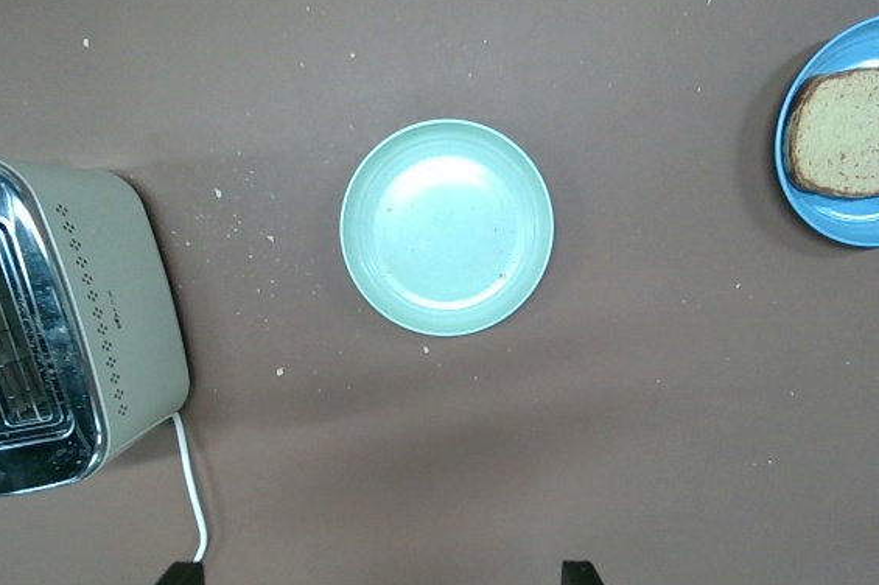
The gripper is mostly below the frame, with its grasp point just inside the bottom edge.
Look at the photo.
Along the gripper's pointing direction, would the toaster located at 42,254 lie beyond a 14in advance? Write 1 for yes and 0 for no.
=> 0
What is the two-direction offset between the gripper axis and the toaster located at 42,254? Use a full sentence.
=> Aligning the claw with the toaster located at 42,254 in the end effector's frame takes 0.256m to the left and 0.103m up.
